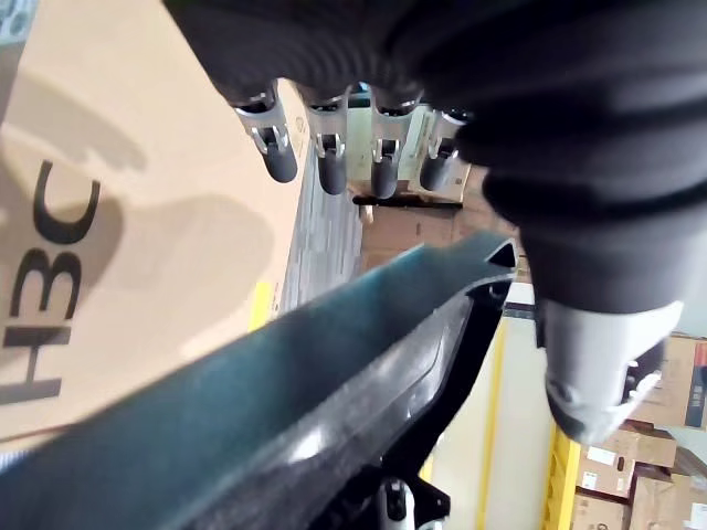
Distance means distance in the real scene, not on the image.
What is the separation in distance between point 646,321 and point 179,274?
1.158ft

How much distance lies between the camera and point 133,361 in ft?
0.98

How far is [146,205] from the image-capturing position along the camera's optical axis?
294 millimetres

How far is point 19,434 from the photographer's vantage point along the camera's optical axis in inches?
8.97

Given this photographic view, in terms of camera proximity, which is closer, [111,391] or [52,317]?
[52,317]

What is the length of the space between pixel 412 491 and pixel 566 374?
12.7 cm

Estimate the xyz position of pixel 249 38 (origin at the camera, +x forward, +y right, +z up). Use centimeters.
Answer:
(7.0, -2.3, 5.0)

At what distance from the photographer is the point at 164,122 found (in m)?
0.30

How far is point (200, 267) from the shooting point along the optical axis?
1.180 ft

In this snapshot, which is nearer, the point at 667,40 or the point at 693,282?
the point at 667,40

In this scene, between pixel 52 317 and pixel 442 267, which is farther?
pixel 52 317

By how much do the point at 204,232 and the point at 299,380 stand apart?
30.5cm

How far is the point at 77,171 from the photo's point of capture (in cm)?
24.3

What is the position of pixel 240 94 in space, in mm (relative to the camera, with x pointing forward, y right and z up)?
(96, -33, 53)

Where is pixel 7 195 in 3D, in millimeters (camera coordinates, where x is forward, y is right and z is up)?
(213, -219, 55)

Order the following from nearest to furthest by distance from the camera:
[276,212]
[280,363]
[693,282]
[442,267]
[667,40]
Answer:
[667,40] < [693,282] < [280,363] < [442,267] < [276,212]

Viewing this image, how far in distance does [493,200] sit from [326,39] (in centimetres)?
4.7

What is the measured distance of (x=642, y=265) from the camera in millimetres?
64

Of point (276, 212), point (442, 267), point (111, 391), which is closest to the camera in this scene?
point (442, 267)

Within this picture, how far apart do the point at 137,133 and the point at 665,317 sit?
0.34 meters

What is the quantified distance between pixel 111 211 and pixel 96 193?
0.02 meters

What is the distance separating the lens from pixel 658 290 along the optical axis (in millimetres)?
67

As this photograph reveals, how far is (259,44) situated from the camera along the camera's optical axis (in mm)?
71
